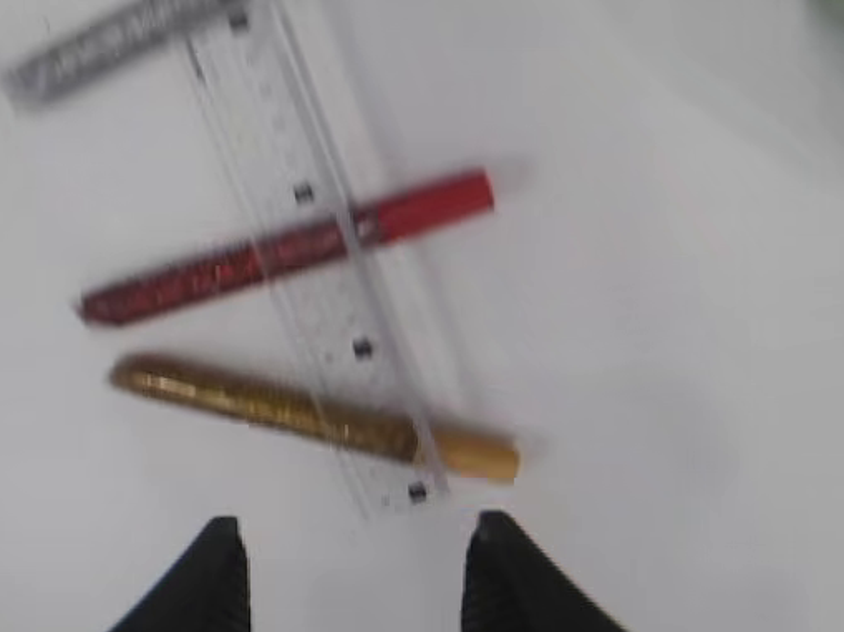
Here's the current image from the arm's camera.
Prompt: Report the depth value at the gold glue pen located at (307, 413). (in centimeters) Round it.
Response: 25 cm

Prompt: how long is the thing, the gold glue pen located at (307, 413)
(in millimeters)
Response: 130 mm

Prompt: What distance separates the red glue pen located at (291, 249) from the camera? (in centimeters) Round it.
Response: 24 cm

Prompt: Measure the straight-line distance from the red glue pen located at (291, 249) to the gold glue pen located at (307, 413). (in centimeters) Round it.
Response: 5 cm

